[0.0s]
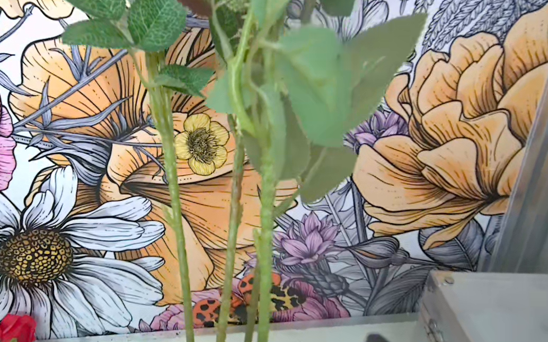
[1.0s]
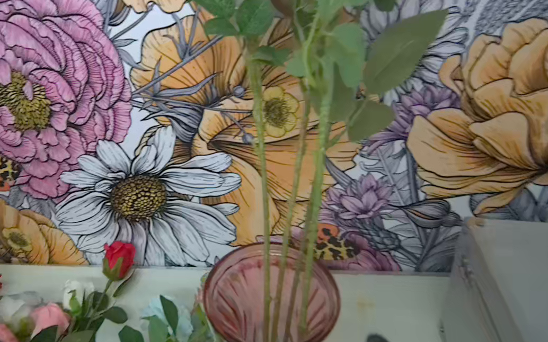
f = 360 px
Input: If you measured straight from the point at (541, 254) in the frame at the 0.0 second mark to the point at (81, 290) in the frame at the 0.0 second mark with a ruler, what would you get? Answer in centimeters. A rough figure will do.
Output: 54
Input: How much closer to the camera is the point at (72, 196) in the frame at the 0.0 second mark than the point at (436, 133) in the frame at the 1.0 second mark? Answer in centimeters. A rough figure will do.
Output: 15
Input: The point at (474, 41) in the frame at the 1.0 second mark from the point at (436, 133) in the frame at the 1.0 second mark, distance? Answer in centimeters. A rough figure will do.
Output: 11
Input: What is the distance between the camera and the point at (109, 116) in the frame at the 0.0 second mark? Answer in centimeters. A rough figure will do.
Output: 34
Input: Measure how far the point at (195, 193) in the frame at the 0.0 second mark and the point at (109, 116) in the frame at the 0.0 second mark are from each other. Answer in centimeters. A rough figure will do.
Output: 13
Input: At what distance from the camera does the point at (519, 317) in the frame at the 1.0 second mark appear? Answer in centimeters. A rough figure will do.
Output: 34
